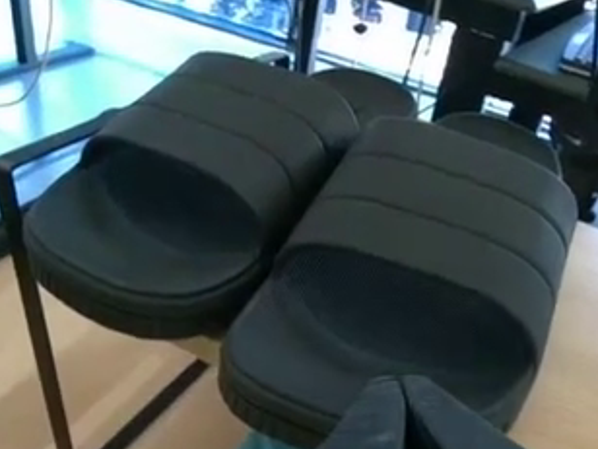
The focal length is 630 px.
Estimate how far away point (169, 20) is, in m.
3.35
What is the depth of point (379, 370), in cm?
19.0
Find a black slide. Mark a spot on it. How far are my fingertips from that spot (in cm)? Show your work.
Where the fingertips would meet: at (386, 411), depth ≈ 11.0 cm
Black slide: at (410, 288), depth ≈ 20.6 cm
Forward = object depth − fingertip depth = 20.6 − 11.0 = 9.6 cm
Right of the fingertips ≈ 1.7 cm
Down from the fingertips ≈ -2.3 cm
Straight-line distance = √(forward² + right² + down²) = √(9.6² + 1.7² + (-2.3)²) = 10.0 cm
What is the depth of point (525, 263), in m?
0.20
